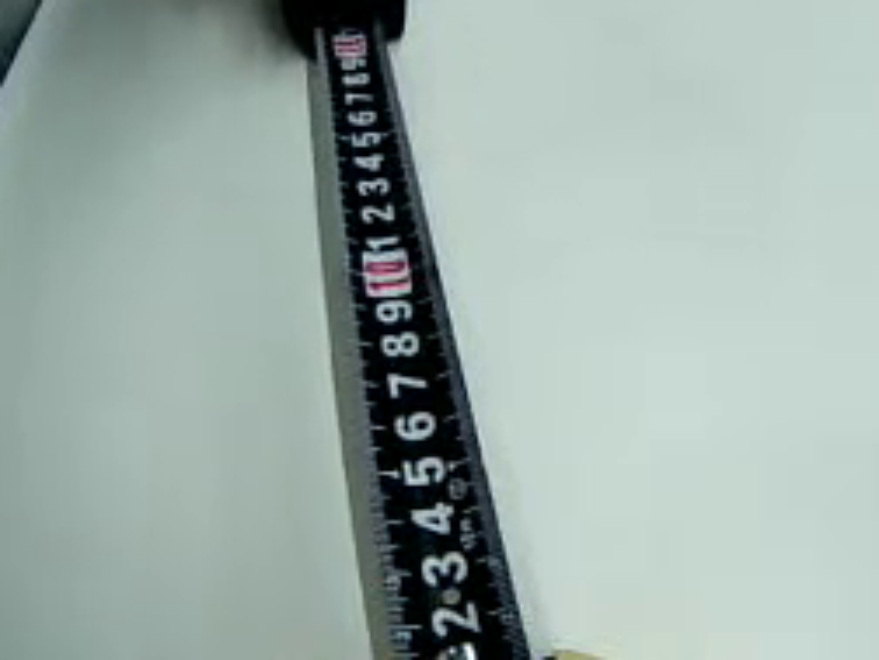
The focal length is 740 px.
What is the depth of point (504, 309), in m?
0.177
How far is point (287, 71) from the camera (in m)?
0.239
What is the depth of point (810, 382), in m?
0.160
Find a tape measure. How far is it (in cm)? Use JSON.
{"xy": [444, 602], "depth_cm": 12.6}
